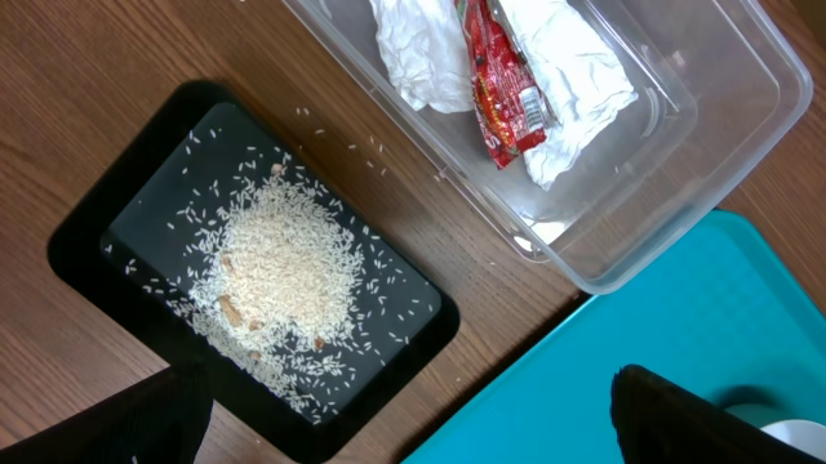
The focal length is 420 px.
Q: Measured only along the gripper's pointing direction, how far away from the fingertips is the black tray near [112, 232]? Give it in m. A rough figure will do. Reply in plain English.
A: The along-axis distance from the fingertips to the black tray near [112, 232] works out to 0.23 meters.
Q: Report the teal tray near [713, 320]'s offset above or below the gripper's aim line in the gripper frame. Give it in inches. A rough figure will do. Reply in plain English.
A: The up/down offset of the teal tray near [713, 320] from the tool axis, in the end effector's frame, is 7 inches down.
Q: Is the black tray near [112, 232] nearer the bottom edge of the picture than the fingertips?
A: No.
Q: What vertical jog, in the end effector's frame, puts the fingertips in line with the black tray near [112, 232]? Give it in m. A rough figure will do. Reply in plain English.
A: The up/down move of the end effector in its own frame that lines it up with the black tray near [112, 232] is 0.08 meters down.
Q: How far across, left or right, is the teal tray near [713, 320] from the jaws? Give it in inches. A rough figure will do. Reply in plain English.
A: In the left-right direction, the teal tray near [713, 320] is displaced from the claw by 11 inches right.
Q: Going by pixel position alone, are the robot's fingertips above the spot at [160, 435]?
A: Yes.
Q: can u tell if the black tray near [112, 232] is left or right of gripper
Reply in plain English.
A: In this image, the black tray near [112, 232] sits on the gripper's left.
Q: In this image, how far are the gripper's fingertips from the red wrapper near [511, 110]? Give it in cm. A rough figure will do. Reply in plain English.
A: Right now, the red wrapper near [511, 110] is 27 centimeters from the gripper tips.
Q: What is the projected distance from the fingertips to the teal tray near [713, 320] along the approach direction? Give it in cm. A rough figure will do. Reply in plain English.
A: Along where the gripper points, the separation between its tips and the teal tray near [713, 320] is 24 centimeters.
